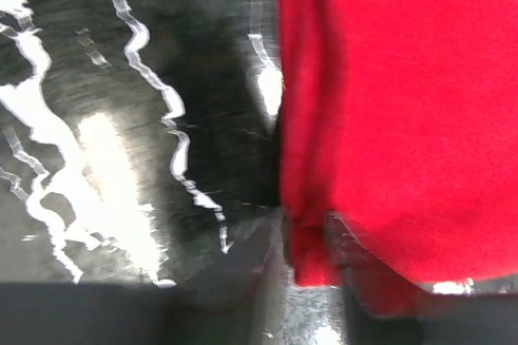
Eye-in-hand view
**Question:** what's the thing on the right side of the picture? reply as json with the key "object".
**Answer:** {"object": "red cloth"}

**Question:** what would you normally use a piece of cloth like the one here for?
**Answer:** it's normally used for wiping or cleaning things.

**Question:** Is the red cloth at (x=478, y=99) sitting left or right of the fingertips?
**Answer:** right

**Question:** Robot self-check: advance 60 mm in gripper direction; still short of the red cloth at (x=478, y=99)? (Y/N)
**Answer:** N

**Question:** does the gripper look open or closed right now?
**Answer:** it looks mostly closed, with only a small gap between the finger tips.

